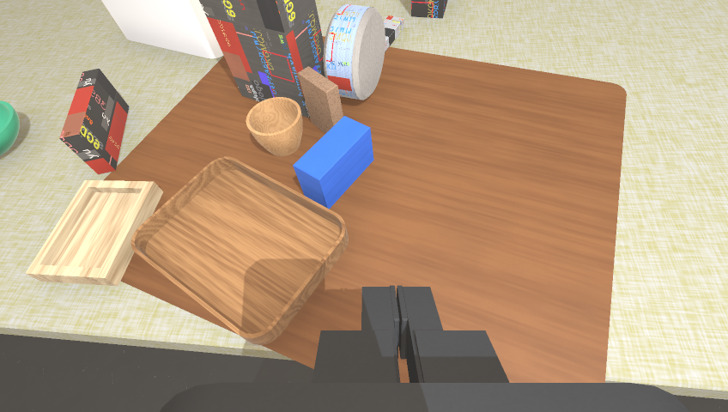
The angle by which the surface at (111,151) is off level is 90°.
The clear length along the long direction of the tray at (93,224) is 8 centimeters.
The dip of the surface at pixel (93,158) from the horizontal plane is 90°.
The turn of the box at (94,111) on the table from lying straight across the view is 77°.
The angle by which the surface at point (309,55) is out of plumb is 0°.
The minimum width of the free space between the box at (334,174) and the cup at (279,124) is 3 centimeters.
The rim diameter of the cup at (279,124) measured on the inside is 4 centimeters.
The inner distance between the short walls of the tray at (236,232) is 15 centimeters.
